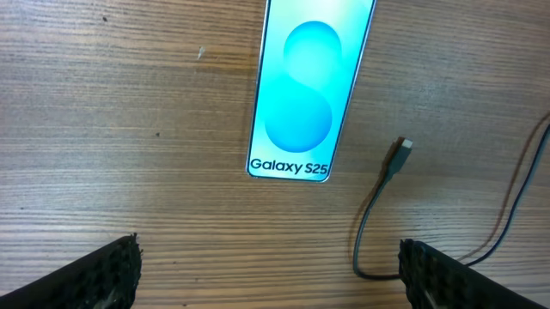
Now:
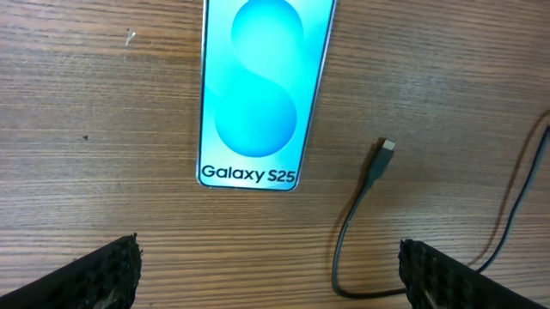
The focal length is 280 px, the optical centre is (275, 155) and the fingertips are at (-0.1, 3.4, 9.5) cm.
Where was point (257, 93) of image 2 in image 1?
[301, 99]
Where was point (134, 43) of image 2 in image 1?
[204, 58]
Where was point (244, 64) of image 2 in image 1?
[292, 76]
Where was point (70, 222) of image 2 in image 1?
[137, 206]
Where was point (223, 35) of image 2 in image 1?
[277, 52]
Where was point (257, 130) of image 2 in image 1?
[299, 129]
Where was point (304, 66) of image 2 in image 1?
[341, 78]
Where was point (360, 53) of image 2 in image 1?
[386, 66]
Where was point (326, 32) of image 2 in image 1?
[360, 50]
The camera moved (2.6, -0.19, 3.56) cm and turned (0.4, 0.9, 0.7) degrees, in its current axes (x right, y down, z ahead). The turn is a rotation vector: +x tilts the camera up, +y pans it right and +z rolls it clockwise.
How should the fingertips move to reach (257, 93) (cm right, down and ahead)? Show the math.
In image 1: (301, 99)
Lens distortion: small
Without the rotation = (301, 99) rotated by (-0.4, -0.9, -0.7) degrees = (296, 101)
Parallax in x = 296 − 257 = 39 px
Pixels from centre = 296 − 275 = 21 px
Depth = (focal length × move right − pixels from centre × move ahead) ÷ parallax = (280 × 2.6 − 21 × 3.56) ÷ 39 = (728 − 74.76) ÷ 39 = 653.24 ÷ 39 = 16.7 cm
Right of the camera = (x − centre x) × depth ÷ focal length = (257 − 275) × 16.7 ÷ 280 = -1.1 cm
Down from the camera = (y − centre y) × depth ÷ focal length = (93 − 155) × 16.7 ÷ 280 = -3.7 cm
From the fingertips = (right, down, depth) − fingertips = (-1.1, -3.7, 16.7) − (-0.1, 3.4, 9.5) = (-1.0, -7.1, 7.2) cm
Between the fingers? no
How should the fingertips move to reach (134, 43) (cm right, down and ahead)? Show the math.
In image 1: (204, 58)
Lens distortion: small
Without the rotation = (204, 58) rotated by (-0.4, -0.9, -0.7) degrees = (198, 61)
Parallax in x = 198 − 134 = 64 px
Pixels from centre = 198 − 275 = -77 px
Depth = (focal length × move right − pixels from centre × move ahead) ÷ parallax = (280 × 2.6 − (-77) × 3.56) ÷ 64 = (728 − (-274.12)) ÷ 64 = 1002.12 ÷ 64 = 15.7 cm
Right of the camera ≈ -8.1 cm
Down from the camera ≈ -6.3 cm
From the fingertips = (right, down, depth) − fingertips = (-8.1, -6.3, 15.7) − (-0.1, 3.4, 9.5) = (-8.0, -9.7, 6.2) cm
Between the fingers? no
